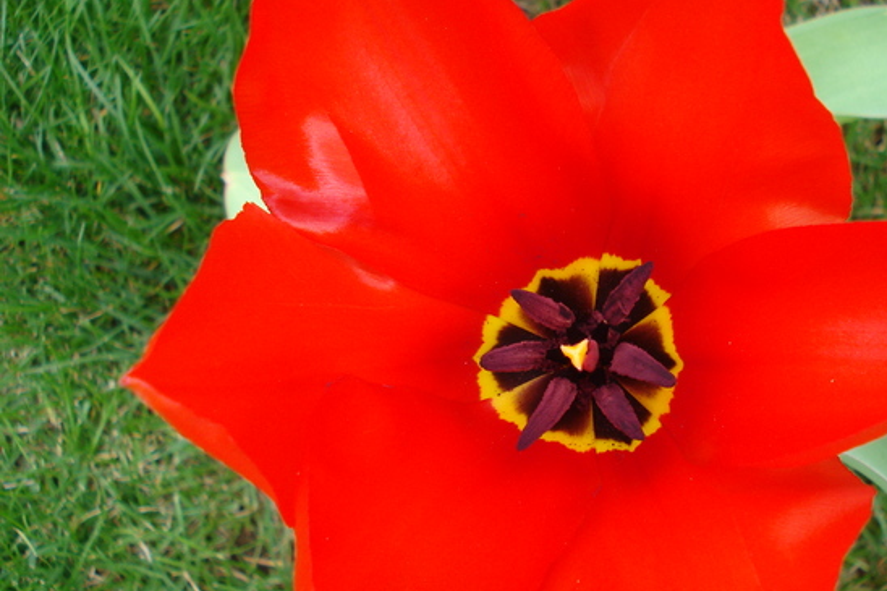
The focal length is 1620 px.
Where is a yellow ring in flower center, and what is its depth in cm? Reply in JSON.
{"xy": [581, 357], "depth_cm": 24.0}
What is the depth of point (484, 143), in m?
0.241
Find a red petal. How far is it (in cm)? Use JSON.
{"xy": [411, 107], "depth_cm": 23.6}
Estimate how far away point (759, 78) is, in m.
0.227
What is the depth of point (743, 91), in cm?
22.9
